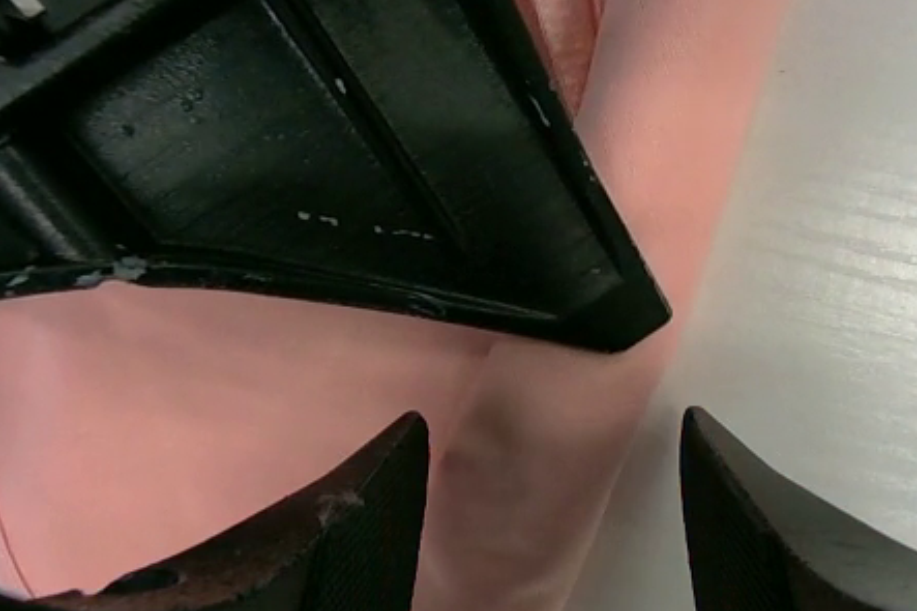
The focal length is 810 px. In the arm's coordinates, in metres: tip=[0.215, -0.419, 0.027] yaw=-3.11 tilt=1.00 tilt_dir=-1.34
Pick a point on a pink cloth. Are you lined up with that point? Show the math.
Pink cloth: at (119, 421)
Spot straight below the gripper: (562, 426)
Offset right in the image ≈ -0.112 m
Offset up in the image ≈ 0.001 m
Image right, in the arm's axes = (cos(yaw), sin(yaw)) = (cos(-3.11), sin(-3.11)) = (-1.000, -0.032)
Image up, in the arm's axes = (-sin(yaw), cos(yaw)) = (0.032, -1.000)
Move = offset right × image right + offset up × image up = -0.112 × (-1.000, -0.032) + 0.001 × (0.032, -1.000) = (0.112, 0.003) m
Target = tip + move = (0.215, -0.419) + (0.112, 0.003) = (0.327, -0.416) m
Distance to move = √(0.112² + 0.003²) = 0.112 m
Lined up (within 0.02 m)? 0.112 ≥ 0.02, so no
